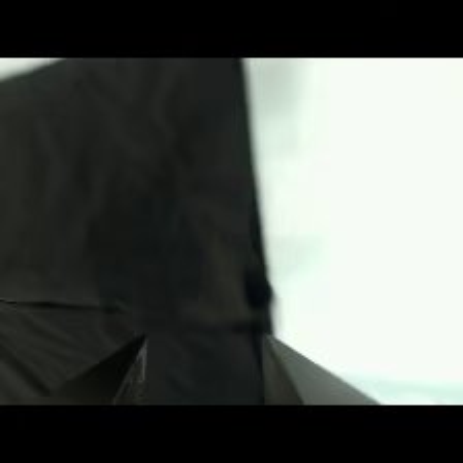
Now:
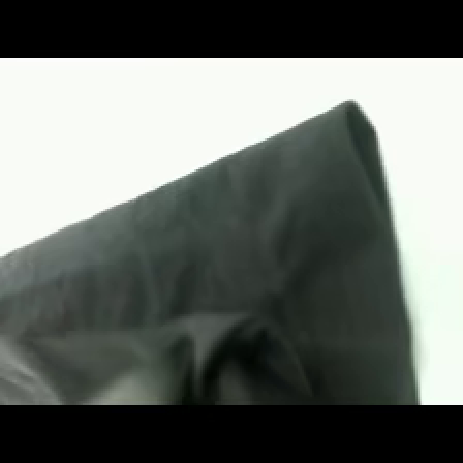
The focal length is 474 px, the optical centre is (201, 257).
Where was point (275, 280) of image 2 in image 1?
[164, 137]
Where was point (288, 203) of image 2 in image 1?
[171, 76]
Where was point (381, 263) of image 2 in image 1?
[238, 119]
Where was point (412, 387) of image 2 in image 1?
[258, 202]
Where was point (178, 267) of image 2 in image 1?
[79, 133]
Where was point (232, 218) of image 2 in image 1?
[125, 89]
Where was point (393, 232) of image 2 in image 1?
[246, 97]
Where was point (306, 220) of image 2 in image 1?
[186, 89]
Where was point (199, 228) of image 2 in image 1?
[96, 98]
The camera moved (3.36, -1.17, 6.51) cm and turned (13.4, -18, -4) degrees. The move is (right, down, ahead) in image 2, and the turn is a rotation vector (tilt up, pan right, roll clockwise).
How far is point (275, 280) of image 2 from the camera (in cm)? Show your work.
In image 1: (164, 137)
Lens distortion: small
Corrected for the turn = (164, 137) rotated by (-13.4, 18, 4) degrees = (319, 252)
Shift in x = 319 - 275 = 44 px
Pixels from centre = 319 - 201 = 118 px
Depth = (focal length * move right - pixels from centre * move ahead) / shift = (474 * 3.36 - 118 * 6.51) / 44 = (1592.64 - 768.18) / 44 = 824.46 / 44 = 18.7 cm
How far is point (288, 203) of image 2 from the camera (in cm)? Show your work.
In image 1: (171, 76)
Lens distortion: small
Corrected for the turn = (171, 76) rotated by (-13.4, 18, 4) degrees = (329, 195)
Shift in x = 329 - 288 = 41 px
Pixels from centre = 329 - 201 = 128 px
Depth = (focal length * move right - pixels from centre * move ahead) / shift = (474 * 3.36 - 128 * 6.51) / 41 = (1592.64 - 833.28) / 41 = 759.36 / 41 = 18.5 cm
